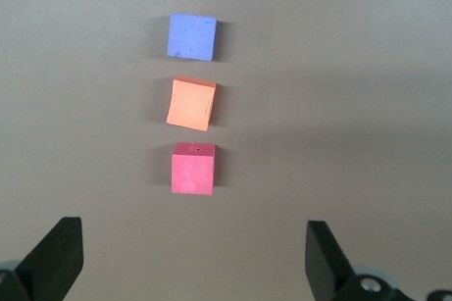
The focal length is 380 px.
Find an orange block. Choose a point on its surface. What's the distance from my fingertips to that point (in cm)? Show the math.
Where the fingertips would meet: pixel (194, 242), depth ≈ 16.4 cm
Orange block: pixel (192, 94), depth ≈ 53.2 cm
Forward = object depth − fingertip depth = 53.2 − 16.4 = 36.8 cm
Right of the fingertips ≈ -2.6 cm
Down from the fingertips ≈ -6.7 cm
Distance = √(forward² + right² + down²) = √(36.8² + (-2.6)² + (-6.7)²) = 37.5 cm
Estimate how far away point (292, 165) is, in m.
0.60
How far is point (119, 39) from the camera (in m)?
0.58
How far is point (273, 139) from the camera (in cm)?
59.8
